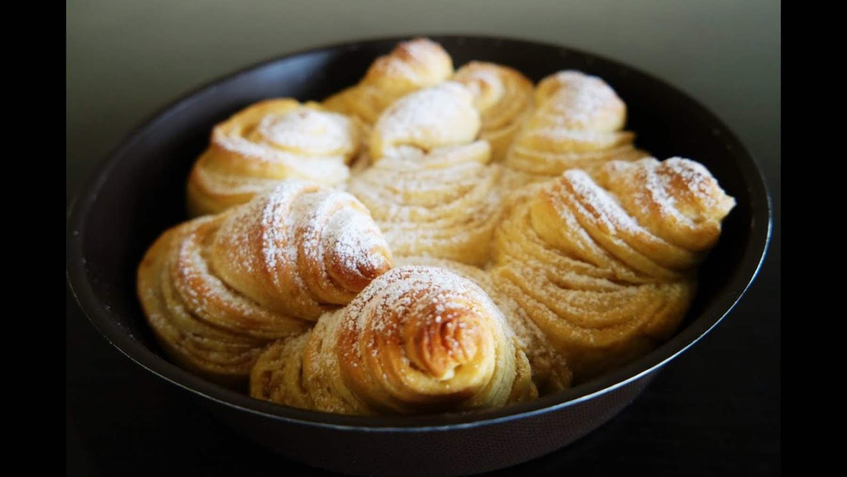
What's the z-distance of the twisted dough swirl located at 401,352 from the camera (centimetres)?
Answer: approx. 32.2 cm
